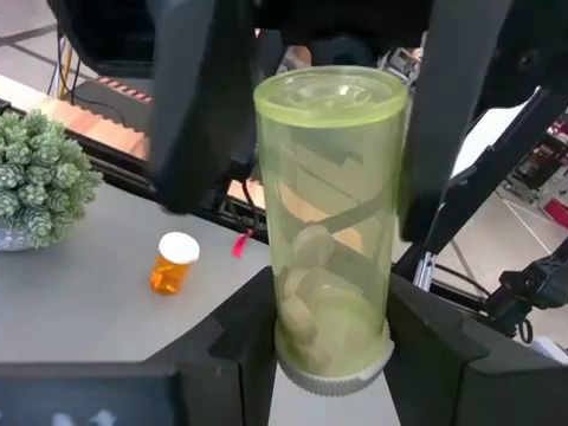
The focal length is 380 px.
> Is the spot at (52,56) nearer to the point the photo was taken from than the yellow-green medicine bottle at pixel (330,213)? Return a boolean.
False
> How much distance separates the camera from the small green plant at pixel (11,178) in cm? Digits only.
33.5
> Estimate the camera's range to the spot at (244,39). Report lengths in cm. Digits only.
9.0
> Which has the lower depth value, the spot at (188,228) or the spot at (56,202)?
spot at (56,202)
